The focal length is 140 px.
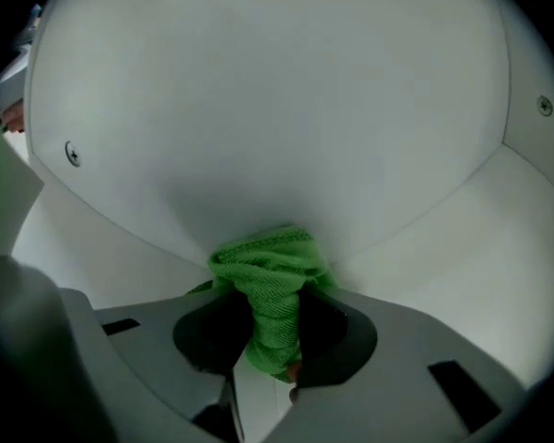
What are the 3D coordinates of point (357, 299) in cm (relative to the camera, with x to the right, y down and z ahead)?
(4.3, 4.2, 6.5)

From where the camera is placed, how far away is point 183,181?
0.064 meters

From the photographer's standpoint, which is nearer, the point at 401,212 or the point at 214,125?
the point at 214,125

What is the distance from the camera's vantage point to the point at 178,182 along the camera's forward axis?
0.064 metres

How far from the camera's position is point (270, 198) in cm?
7.5

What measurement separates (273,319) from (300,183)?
0.273ft

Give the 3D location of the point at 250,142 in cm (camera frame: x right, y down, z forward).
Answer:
(-1.2, -3.4, 5.6)

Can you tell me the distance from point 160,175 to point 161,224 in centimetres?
3.6

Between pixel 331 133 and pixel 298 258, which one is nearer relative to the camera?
pixel 331 133

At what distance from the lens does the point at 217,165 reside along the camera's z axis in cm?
6.1

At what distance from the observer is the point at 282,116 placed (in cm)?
4.9

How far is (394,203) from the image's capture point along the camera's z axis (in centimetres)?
8.2

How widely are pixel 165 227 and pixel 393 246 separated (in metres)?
0.169

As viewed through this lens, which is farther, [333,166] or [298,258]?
[298,258]

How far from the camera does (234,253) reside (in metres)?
0.085

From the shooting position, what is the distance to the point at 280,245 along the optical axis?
91mm

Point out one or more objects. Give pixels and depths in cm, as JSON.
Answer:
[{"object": "white shelf", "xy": [279, 115], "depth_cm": 4.9}, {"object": "cloth", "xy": [270, 290], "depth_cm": 8.0}]
